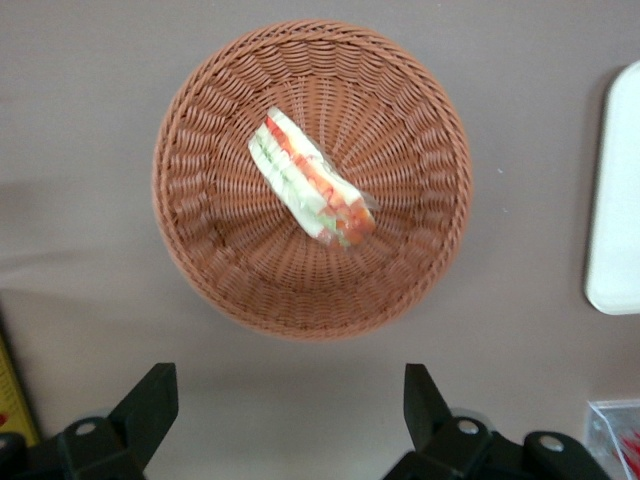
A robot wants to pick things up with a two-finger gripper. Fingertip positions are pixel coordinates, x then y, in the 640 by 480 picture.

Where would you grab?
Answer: [[286, 229], [353, 160]]

